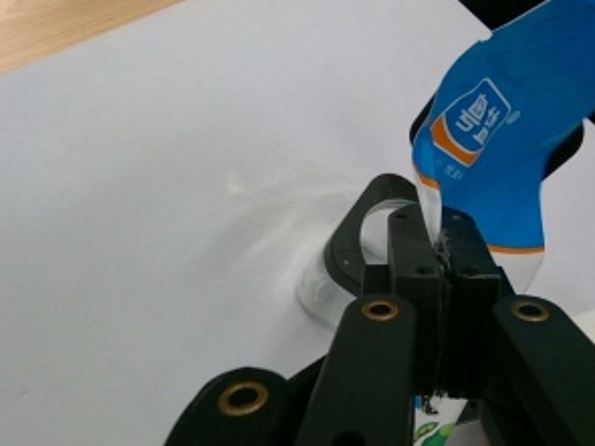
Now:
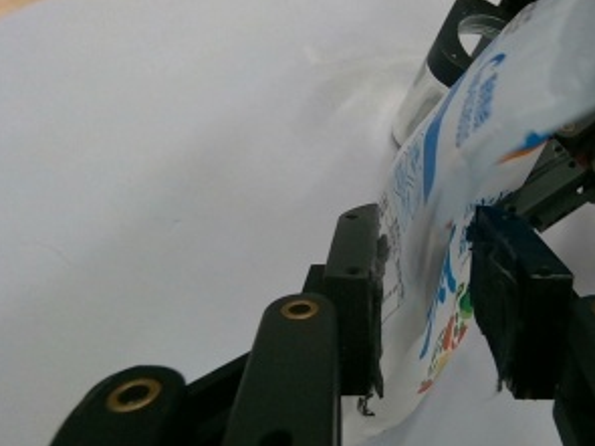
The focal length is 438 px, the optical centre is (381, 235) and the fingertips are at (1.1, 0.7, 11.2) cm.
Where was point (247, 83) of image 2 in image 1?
[149, 217]
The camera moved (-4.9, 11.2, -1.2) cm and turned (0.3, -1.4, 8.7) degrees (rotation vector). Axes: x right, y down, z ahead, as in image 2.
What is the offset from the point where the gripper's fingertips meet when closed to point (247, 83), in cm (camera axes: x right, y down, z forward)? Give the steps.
In image 1: (149, 217)
Lens distortion: small
With the camera's turn undone = (149, 217) rotated by (-0.3, 1.4, -8.7) degrees = (163, 254)
Shift in y = 254 - 83 = 171 px
Pixels from centre = 254 - 235 = 19 px
Depth = (focal length * move down - pixels from centre * move ahead) / shift = (438 * 11.2 - 19 * (-1.2)) / 171 = (4905.6 - (-22.8)) / 171 = 4928.4 / 171 = 28.8 cm
Right of the camera = (x - centre x) * depth / focal length = (247 - 381) * 28.8 / 438 = -8.8 cm
Down from the camera = (y - centre y) * depth / focal length = (83 - 235) * 28.8 / 438 = -10.0 cm
From the fingertips = (right, down, depth) - fingertips = (-8.8, -10.0, 28.8) - (1.1, 0.7, 11.2) = (-9.9, -10.7, 17.6) cm
Would closing now pinch that exact spot? no
